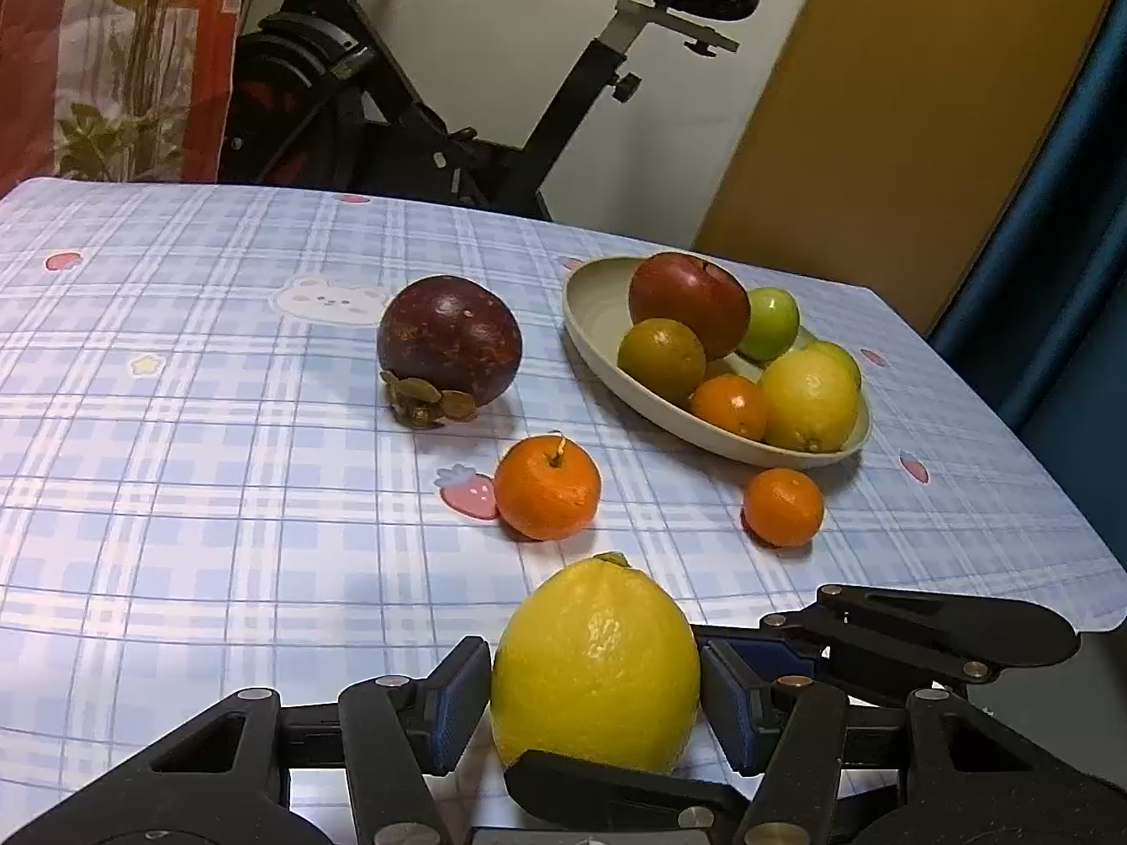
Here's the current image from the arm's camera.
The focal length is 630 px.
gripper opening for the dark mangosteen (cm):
5.9
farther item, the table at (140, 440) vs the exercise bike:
exercise bike
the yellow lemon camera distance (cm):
13.1
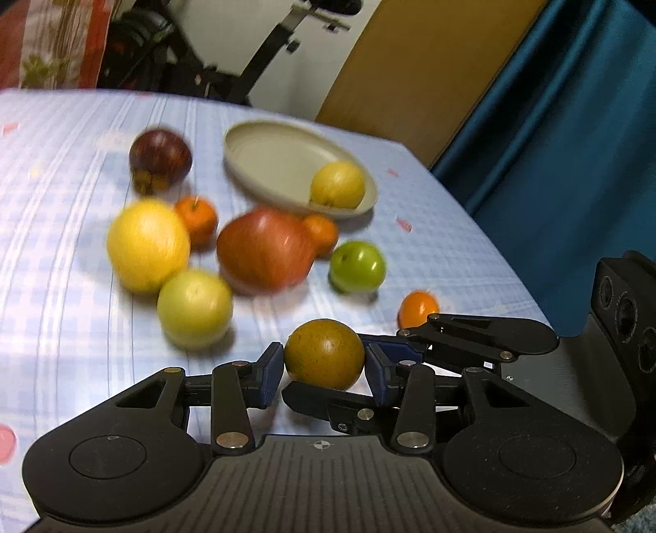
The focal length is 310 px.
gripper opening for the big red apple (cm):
6.4
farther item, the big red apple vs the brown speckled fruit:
big red apple
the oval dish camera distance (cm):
32.9
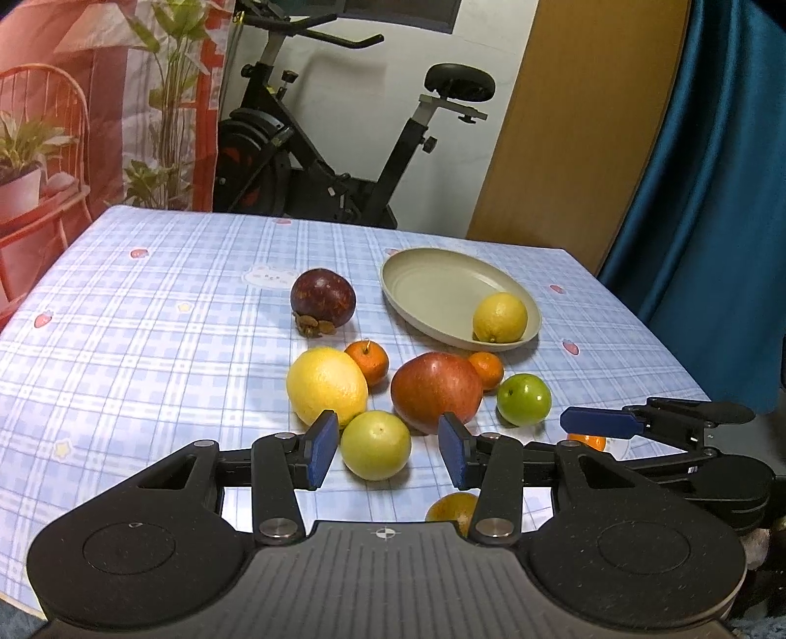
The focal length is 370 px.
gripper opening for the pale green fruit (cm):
4.6
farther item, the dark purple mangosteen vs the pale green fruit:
dark purple mangosteen
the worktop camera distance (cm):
30.8
